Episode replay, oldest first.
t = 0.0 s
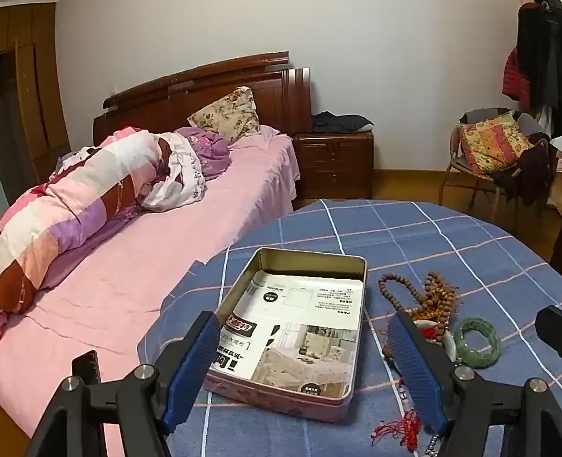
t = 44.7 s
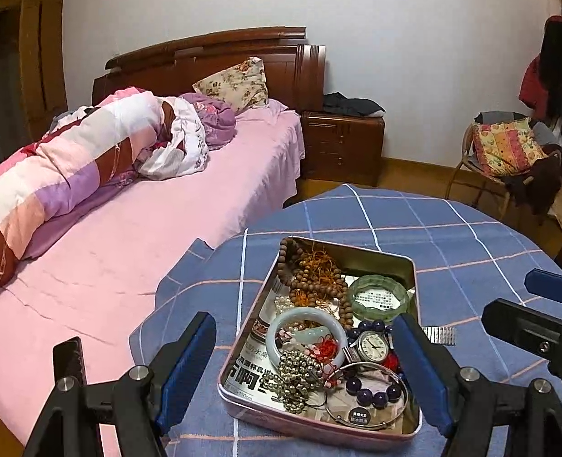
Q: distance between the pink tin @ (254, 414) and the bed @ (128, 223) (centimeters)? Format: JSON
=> {"value_cm": 68.6}
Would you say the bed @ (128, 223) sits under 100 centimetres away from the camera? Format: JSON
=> {"value": true}
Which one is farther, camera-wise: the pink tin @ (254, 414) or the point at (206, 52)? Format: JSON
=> {"value": "point at (206, 52)"}
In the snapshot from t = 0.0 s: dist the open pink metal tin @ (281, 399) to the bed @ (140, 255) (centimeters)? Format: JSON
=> {"value_cm": 70.2}
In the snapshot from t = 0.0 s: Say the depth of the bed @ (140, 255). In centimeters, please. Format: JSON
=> {"value_cm": 76.1}
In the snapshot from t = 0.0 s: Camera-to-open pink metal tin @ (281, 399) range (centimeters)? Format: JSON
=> {"value_cm": 20.3}
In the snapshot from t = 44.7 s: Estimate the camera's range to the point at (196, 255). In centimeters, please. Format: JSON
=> {"value_cm": 57.2}
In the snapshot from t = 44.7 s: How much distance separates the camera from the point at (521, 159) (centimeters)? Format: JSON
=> {"value_cm": 103.1}
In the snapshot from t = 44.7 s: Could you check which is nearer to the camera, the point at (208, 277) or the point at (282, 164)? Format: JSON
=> {"value": "point at (208, 277)"}
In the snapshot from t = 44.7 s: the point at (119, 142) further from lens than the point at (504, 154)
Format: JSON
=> {"value": false}
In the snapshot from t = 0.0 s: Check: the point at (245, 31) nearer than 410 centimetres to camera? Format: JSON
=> {"value": true}
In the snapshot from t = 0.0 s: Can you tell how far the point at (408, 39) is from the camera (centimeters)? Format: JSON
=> {"value_cm": 161.5}
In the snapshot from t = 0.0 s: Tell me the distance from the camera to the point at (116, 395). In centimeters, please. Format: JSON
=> {"value_cm": 6.4}
